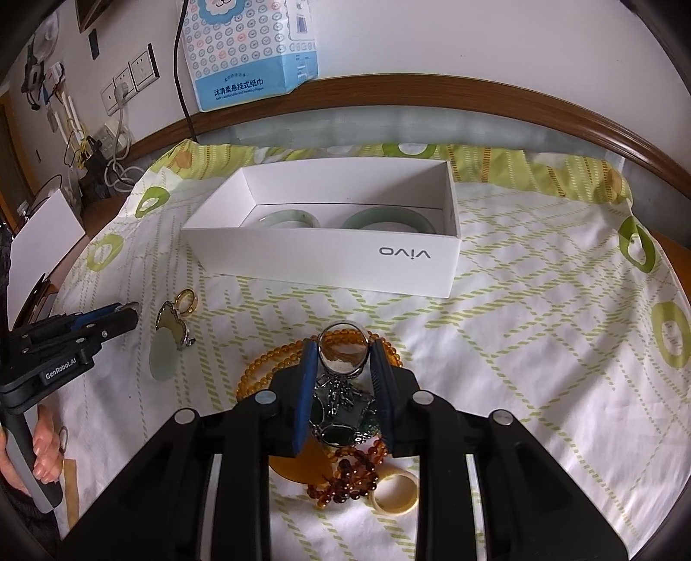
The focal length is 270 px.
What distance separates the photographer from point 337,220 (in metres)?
0.213

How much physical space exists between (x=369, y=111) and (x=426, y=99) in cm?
8.5

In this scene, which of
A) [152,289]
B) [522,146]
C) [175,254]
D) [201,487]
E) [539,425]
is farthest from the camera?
[522,146]

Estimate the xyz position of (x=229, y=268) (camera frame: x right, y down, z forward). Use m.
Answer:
(-0.085, -0.011, 0.185)

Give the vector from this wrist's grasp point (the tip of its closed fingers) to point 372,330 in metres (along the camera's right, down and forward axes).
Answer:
(0.014, -0.011, 0.013)

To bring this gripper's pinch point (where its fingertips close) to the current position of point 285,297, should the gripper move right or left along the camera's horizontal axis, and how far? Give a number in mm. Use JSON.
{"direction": "left", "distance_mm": 38}

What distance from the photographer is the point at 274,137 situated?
34.3 cm

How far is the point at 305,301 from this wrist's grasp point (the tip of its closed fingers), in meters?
0.048

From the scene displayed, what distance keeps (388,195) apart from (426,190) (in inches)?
1.23

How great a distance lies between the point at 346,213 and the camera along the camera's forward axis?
0.716 ft

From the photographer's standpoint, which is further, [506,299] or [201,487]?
[506,299]

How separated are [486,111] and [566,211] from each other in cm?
13.9

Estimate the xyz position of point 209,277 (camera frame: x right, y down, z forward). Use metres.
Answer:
(-0.107, -0.004, 0.193)

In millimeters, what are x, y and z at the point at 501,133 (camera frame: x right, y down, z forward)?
(201, -191, 255)

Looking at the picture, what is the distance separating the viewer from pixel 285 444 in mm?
60

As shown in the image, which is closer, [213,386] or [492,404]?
[492,404]

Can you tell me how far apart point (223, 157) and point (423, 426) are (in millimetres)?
424

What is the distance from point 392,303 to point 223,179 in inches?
11.44

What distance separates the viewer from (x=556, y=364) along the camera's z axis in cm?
10.7

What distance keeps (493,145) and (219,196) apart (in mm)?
322

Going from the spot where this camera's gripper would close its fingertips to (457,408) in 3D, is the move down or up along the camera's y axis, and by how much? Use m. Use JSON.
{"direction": "down", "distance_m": 0.022}

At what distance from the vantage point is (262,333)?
15.1 centimetres

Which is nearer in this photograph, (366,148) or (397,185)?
(397,185)

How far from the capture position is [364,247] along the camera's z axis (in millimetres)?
136

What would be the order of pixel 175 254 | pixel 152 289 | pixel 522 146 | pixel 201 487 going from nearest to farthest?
pixel 201 487 < pixel 152 289 < pixel 175 254 < pixel 522 146

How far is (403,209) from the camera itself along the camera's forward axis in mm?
197

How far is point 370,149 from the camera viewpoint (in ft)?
0.956
